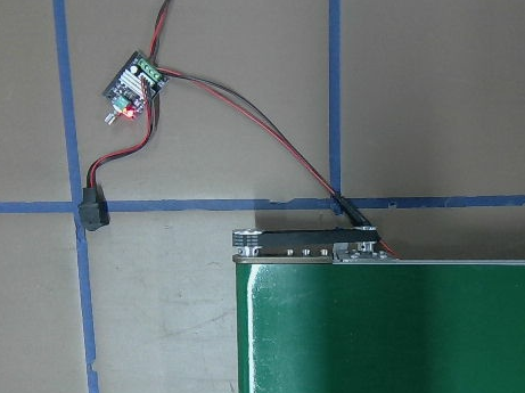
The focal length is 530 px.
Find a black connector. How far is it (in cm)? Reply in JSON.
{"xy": [92, 207], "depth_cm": 47.3}
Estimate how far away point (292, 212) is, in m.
0.493
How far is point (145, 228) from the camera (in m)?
0.492
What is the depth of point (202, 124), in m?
0.478
